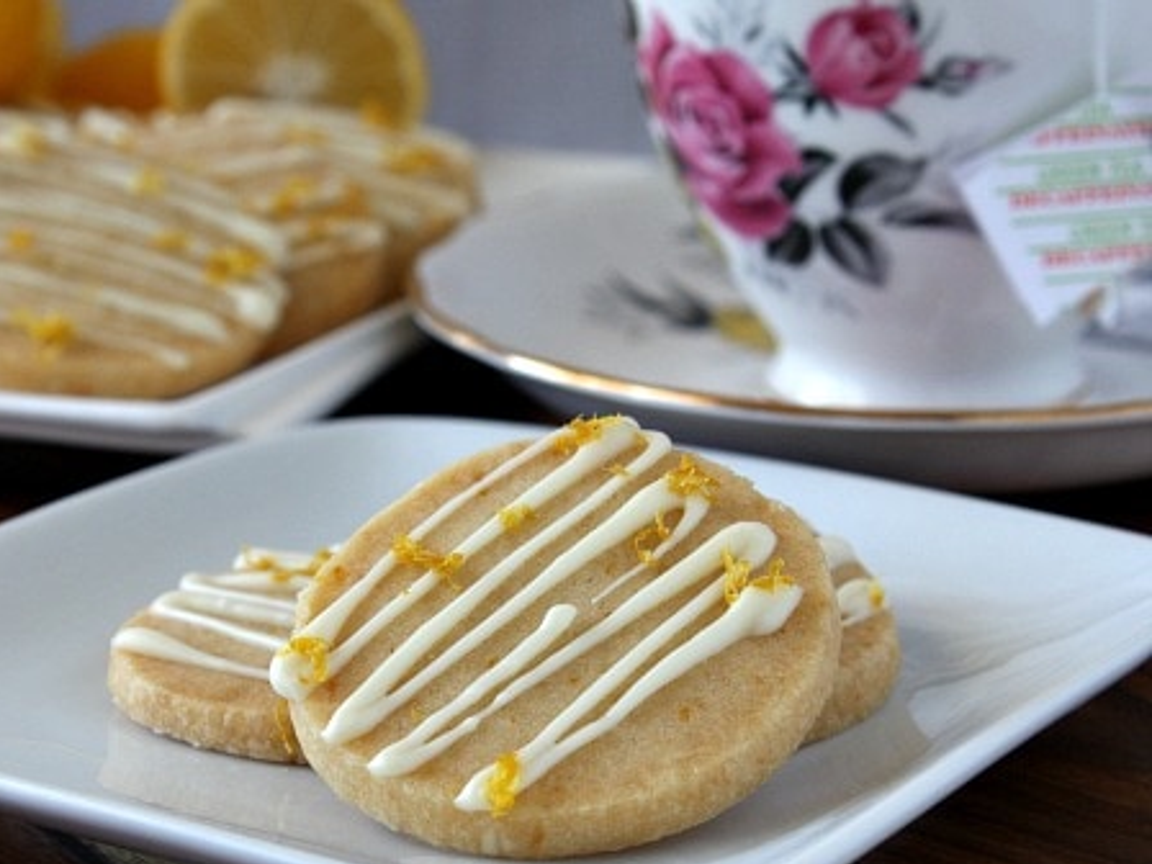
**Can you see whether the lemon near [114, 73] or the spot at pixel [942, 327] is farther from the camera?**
The lemon near [114, 73]

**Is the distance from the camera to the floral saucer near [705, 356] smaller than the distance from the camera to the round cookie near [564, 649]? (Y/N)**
N

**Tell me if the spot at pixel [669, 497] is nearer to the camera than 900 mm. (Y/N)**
Y

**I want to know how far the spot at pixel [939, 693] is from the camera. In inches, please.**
15.1 in

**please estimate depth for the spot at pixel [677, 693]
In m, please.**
0.358 m

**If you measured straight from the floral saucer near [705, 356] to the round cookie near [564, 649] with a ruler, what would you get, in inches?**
6.8 in

